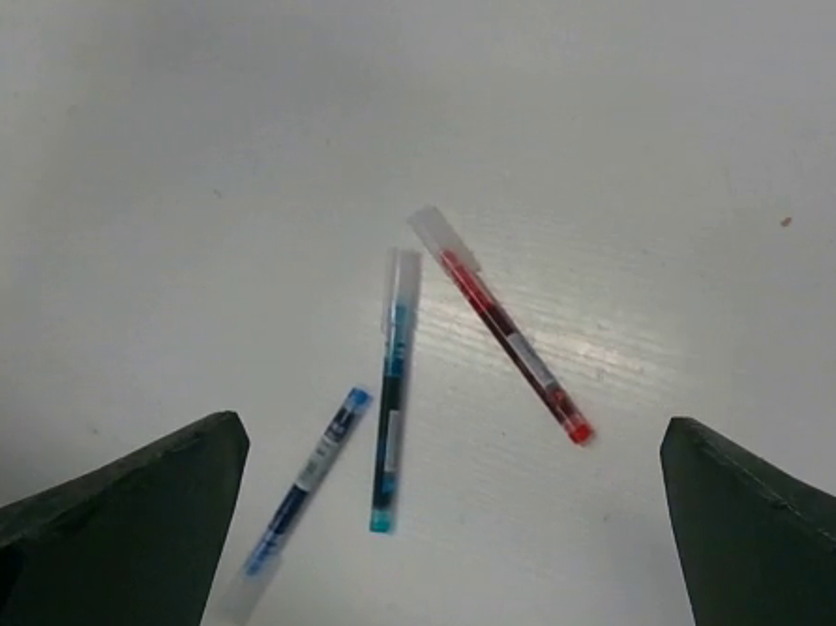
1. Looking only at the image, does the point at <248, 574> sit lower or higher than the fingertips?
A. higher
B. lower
B.
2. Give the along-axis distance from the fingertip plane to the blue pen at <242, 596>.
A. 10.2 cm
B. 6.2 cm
B.
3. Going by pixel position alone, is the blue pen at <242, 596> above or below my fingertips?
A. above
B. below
B.
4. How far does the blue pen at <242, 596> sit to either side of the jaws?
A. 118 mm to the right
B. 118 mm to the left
B.
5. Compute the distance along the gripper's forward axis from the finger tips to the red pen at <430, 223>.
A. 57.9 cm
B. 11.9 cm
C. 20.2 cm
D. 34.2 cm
C.
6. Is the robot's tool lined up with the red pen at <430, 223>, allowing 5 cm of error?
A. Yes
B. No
B.
